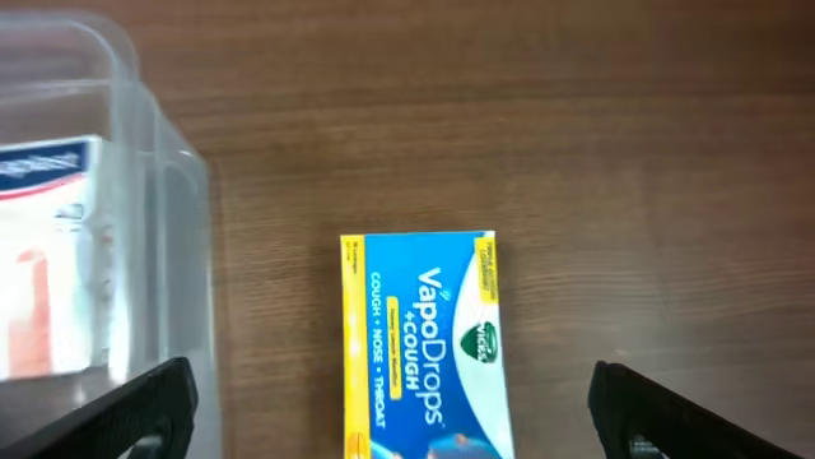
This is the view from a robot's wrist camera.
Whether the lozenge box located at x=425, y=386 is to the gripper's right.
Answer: Yes
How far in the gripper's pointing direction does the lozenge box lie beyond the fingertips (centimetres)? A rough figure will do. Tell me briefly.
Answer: Approximately 8 cm.
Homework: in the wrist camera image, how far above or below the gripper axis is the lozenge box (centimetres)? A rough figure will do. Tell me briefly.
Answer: 8 cm down in the wrist view.
